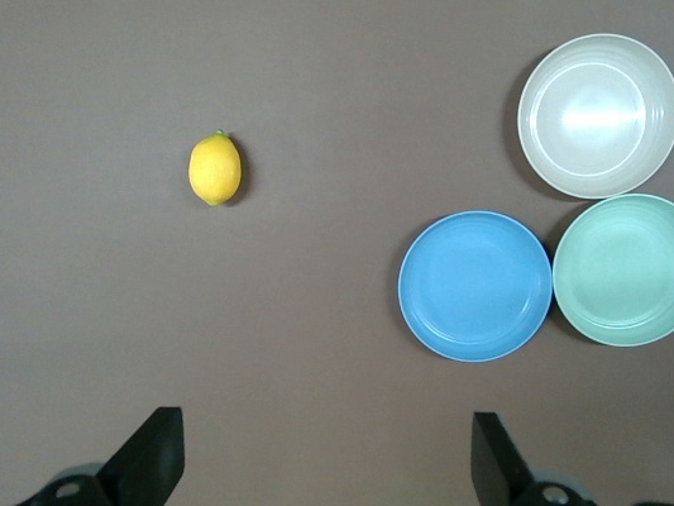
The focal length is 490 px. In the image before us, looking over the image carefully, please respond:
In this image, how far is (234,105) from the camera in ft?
2.094

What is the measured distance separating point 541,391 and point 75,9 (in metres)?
0.794

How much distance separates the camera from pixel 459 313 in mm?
646

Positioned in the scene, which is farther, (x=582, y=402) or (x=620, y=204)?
(x=582, y=402)

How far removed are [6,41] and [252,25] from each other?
0.322m

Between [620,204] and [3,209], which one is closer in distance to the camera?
[620,204]

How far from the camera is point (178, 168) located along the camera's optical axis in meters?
0.655

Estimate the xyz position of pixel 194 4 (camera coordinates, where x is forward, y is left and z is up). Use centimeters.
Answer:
(62.5, 18.1, 31.5)

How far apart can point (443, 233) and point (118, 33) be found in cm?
49.1

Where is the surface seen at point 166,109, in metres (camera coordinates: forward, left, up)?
(0.645, 0.222, 0.187)

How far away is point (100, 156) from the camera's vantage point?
26.00 inches

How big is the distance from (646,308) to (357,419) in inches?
16.35

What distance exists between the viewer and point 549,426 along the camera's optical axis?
2.172ft

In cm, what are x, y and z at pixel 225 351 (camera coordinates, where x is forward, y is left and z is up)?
(68.4, 15.3, -13.5)

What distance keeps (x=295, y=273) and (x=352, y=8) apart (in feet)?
1.140

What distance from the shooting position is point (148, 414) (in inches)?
27.76

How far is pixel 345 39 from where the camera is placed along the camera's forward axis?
0.617 m

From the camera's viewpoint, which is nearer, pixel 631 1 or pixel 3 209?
pixel 631 1

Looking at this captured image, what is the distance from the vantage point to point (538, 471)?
0.671m

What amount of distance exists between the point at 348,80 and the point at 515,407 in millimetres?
493

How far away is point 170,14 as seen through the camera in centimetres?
62.9
